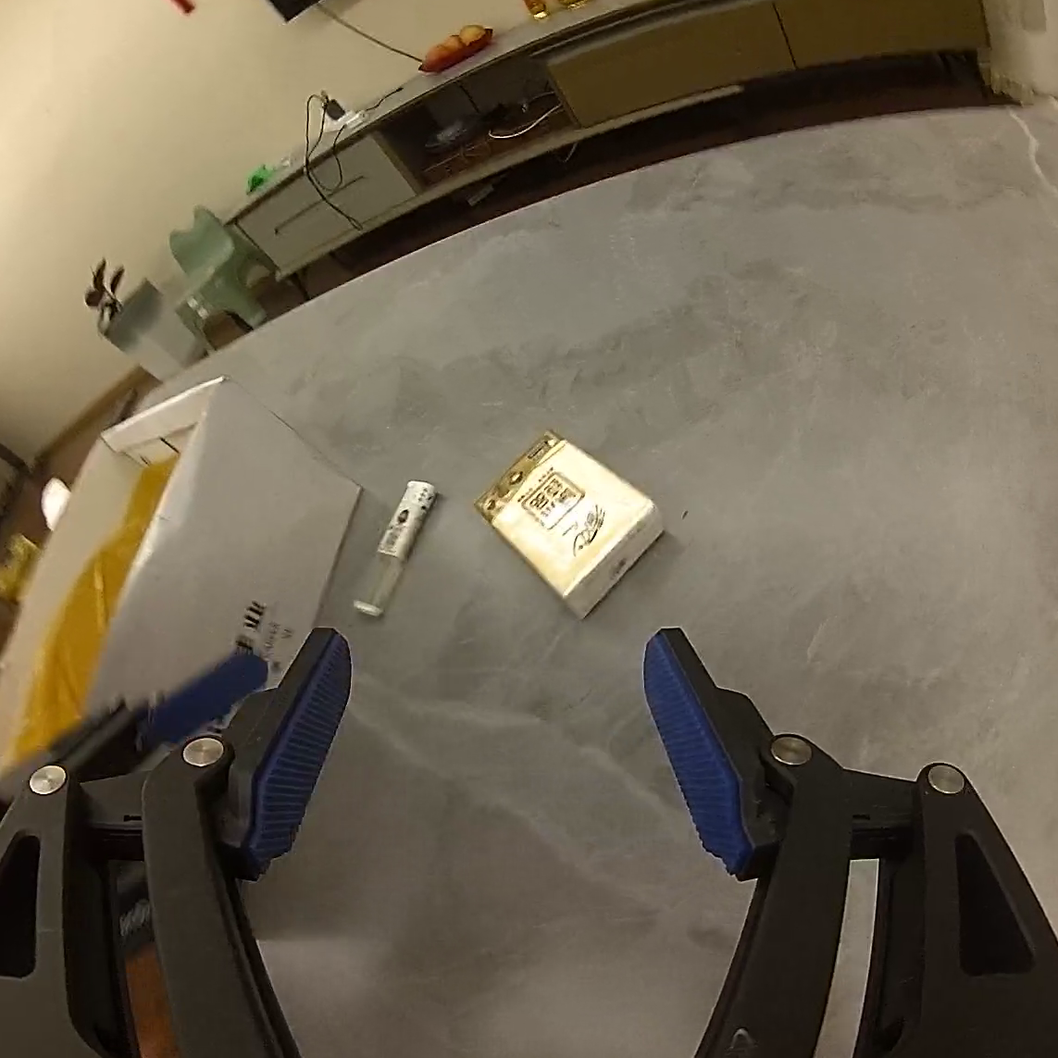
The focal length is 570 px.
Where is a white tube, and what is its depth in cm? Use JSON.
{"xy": [397, 545], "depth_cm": 30.6}
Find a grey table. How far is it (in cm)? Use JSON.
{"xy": [867, 418], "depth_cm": 21.2}
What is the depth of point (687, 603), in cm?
21.8
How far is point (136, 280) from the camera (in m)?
2.146
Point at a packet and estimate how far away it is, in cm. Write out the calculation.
Position in the image: (571, 522)
Endpoints: (526, 562), (616, 473)
Size in the image = sqrt((616 - 526)**2 + (562 - 473)**2) = 127 px
Real size ~ 5.3 cm
Distance from the camera = focal length * real size / size in the image = 570 * 5.3 / 127 = 23.8 cm
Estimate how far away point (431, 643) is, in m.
0.272
